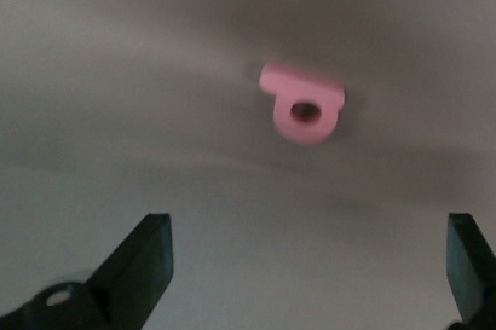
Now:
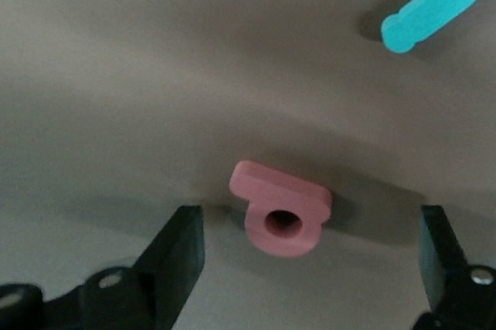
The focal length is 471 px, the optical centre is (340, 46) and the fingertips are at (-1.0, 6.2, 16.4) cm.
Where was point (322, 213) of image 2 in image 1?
[337, 102]
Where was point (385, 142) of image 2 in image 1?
[386, 37]
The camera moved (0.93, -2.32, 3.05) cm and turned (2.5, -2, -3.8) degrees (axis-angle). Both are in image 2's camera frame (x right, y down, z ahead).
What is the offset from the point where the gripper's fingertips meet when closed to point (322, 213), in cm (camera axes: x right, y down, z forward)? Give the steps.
In image 1: (337, 102)
Lens distortion: small
With the camera's turn undone = (337, 102) rotated by (-2.5, 2, 3.8) degrees = (349, 123)
Disparity in y = 123 − 213 = -90 px
Pixels from centre = 123 − 46 = 77 px
Depth = (focal length × move down − pixels from centre × move ahead) ÷ disparity = (471 × (-2.32) − 77 × 3.05) ÷ (-90) = (-1092.72 − 234.85) ÷ (-90) = -1327.57 ÷ (-90) = 14.8 cm
Right of the camera = (x − centre x) × depth ÷ focal length = (322 − 340) × 14.8 ÷ 471 = -0.6 cm
Down from the camera = (y − centre y) × depth ÷ focal length = (213 − 46) × 14.8 ÷ 471 = 5.2 cm
From the fingertips = (right, down, depth) − fingertips = (-0.6, 5.2, 14.8) − (-1.0, 6.2, 16.4) = (0.4, -1.0, -1.6) cm
Would closing now pinch that exact spot? maybe
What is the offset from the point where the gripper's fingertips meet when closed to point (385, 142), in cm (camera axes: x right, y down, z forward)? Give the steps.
In image 1: (386, 37)
Lens distortion: small
With the camera's turn undone = (386, 37) rotated by (-2.5, 2, 3.8) degrees = (402, 61)
Disparity in y = 61 − 142 = -81 px
Pixels from centre = 61 − 46 = 15 px
Depth = (focal length × move down − pixels from centre × move ahead) ÷ disparity = (471 × (-2.32) − 15 × 3.05) ÷ (-81) = (-1092.72 − 45.75) ÷ (-81) = -1138.47 ÷ (-81) = 14.1 cm
Right of the camera = (x − centre x) × depth ÷ focal length = (385 − 340) × 14.1 ÷ 471 = 1.3 cm
Down from the camera = (y − centre y) × depth ÷ focal length = (142 − 46) × 14.1 ÷ 471 = 2.9 cm
From the fingertips = (right, down, depth) − fingertips = (1.3, 2.9, 14.1) − (-1.0, 6.2, 16.4) = (2.3, -3.3, -2.3) cm
Would closing now pinch that exact spot? no
